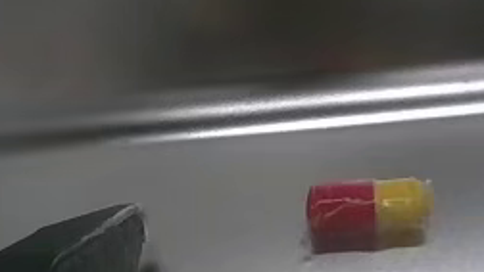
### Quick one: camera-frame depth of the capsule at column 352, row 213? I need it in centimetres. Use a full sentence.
The camera is separated from the capsule at column 352, row 213 by 10.5 cm.

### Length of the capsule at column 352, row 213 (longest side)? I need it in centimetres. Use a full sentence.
Along its longest axis, the capsule at column 352, row 213 measures 1.7 cm.

